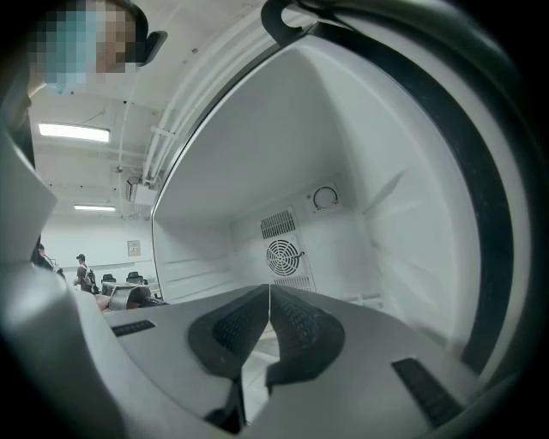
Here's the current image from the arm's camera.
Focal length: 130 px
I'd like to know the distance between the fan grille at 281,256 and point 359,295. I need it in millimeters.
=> 166 mm
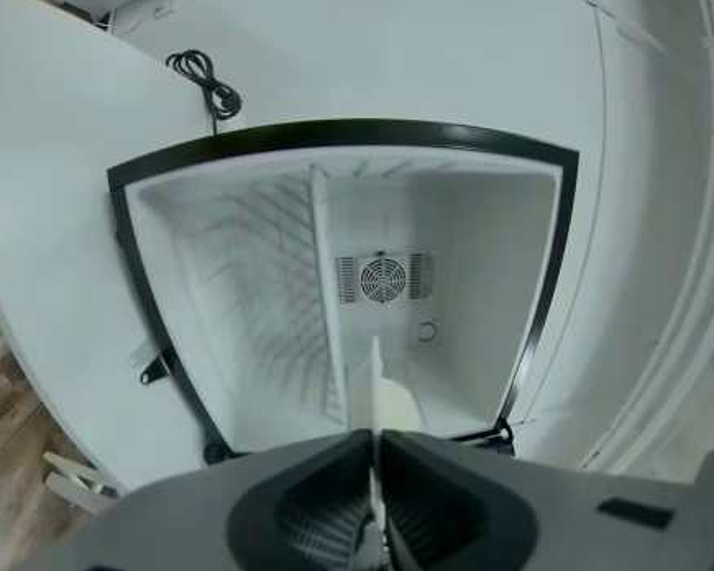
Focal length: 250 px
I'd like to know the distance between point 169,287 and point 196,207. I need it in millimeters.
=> 111 mm
